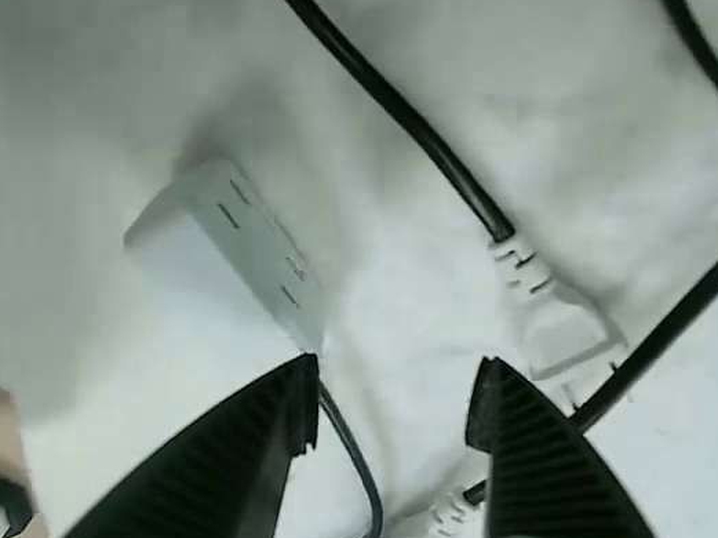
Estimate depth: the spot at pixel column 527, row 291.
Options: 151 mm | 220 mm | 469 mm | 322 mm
151 mm
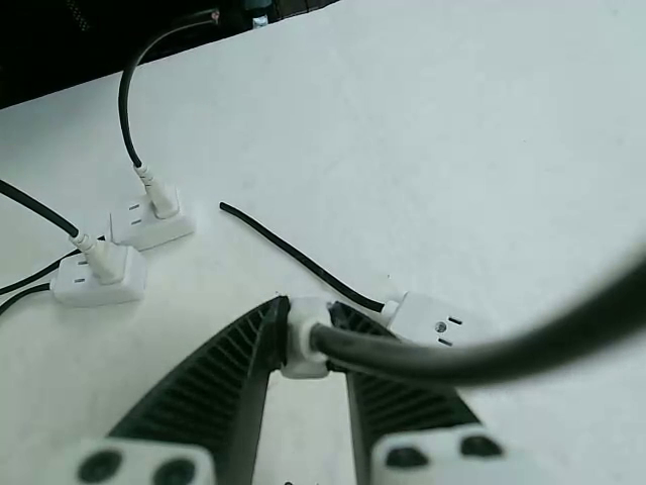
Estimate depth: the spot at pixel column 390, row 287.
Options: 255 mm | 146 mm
255 mm
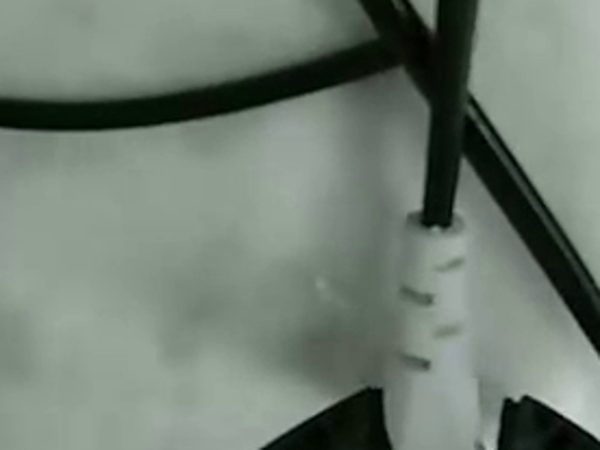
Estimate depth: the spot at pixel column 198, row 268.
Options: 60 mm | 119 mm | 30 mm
119 mm
